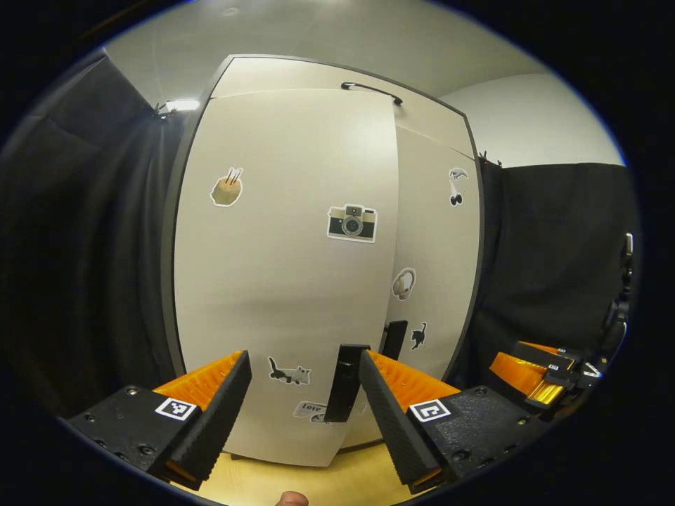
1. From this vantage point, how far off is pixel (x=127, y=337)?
approximately 378 millimetres
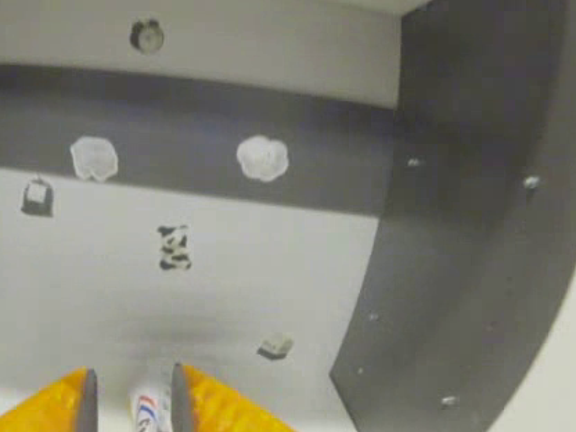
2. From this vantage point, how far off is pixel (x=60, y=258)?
approximately 391 millimetres
